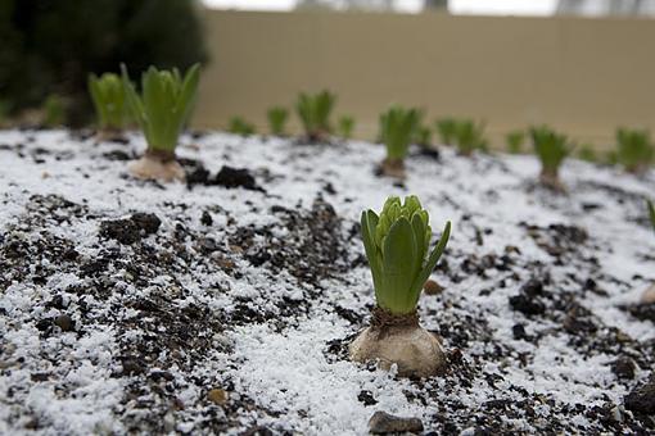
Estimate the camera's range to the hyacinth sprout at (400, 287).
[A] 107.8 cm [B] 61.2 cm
B
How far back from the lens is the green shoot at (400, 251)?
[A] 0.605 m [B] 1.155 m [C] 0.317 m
A
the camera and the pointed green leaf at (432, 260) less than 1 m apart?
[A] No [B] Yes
B
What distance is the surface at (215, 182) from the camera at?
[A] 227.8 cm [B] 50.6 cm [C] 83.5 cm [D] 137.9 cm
C
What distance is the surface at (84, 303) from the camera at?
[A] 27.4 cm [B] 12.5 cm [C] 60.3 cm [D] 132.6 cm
C
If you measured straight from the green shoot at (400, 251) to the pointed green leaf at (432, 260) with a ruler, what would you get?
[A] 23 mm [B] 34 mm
A
